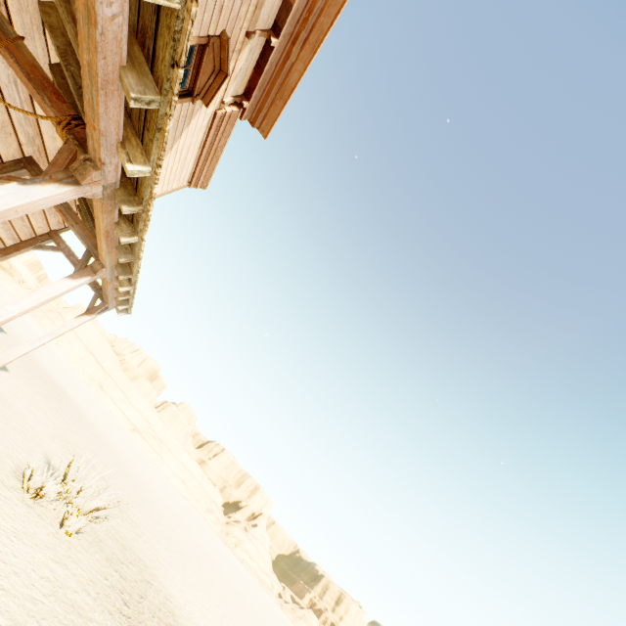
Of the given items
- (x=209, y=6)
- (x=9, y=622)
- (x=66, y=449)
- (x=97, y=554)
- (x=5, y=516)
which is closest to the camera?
(x=9, y=622)

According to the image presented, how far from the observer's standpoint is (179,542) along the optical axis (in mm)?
18766

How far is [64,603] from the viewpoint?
14.8 ft

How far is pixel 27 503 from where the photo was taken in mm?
5762

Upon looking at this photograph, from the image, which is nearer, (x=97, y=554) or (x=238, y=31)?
(x=238, y=31)

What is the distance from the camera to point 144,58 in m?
2.04

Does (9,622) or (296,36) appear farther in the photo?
(296,36)

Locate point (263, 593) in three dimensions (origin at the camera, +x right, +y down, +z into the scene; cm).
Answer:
(-1077, 6111, 6825)

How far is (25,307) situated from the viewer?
4215 mm

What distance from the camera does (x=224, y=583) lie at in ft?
75.5

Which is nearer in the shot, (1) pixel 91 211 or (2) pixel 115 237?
(2) pixel 115 237

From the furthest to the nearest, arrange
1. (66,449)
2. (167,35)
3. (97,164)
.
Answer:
(66,449) → (97,164) → (167,35)

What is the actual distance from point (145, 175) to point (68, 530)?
22.8 feet

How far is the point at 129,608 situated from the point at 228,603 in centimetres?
1532

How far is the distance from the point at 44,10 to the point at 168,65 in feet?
8.95

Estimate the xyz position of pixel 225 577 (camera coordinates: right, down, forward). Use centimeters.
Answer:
(-746, 2256, 2669)

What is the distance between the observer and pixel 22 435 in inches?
330

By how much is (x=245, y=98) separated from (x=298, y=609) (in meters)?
108

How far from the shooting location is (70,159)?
2.77 m

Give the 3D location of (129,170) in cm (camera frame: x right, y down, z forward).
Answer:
(-148, -115, 253)

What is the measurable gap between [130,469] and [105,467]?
1096 centimetres

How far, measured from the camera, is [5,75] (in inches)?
138

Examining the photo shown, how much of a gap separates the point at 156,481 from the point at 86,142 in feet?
157
